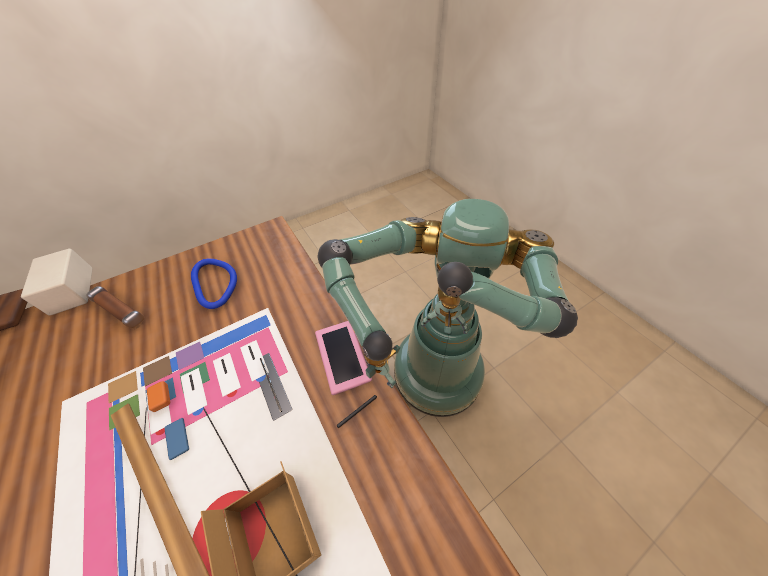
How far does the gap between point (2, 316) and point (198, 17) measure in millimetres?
1650

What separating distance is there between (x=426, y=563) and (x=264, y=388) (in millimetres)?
610

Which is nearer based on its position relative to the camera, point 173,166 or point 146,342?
point 146,342

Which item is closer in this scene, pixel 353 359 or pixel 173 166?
pixel 353 359

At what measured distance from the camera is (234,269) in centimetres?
125.3

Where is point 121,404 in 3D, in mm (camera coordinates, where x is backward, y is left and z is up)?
(-915, 793, -352)

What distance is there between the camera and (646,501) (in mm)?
1324

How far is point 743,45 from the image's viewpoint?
1151 millimetres

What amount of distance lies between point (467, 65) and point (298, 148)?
138.9 cm

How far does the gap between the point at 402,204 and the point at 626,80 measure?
65.27 inches

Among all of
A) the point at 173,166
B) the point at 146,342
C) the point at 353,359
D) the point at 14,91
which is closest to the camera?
the point at 353,359

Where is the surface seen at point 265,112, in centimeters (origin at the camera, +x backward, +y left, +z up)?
(-203.3, 79.5, 117.7)

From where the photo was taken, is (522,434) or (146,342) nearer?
(146,342)

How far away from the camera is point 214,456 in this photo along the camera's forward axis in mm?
819

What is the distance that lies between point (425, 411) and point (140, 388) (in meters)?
1.183

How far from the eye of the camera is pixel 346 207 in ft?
9.077

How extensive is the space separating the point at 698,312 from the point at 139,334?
2.639 meters

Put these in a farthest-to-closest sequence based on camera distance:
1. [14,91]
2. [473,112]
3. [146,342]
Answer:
[473,112], [14,91], [146,342]

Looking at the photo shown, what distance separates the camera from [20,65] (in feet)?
4.559

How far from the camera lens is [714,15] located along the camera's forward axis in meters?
1.179

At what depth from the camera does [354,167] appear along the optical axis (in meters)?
2.672

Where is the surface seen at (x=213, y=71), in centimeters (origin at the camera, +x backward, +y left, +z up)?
(-175.8, 98.9, 125.5)

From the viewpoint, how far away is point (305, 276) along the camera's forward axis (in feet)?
4.053
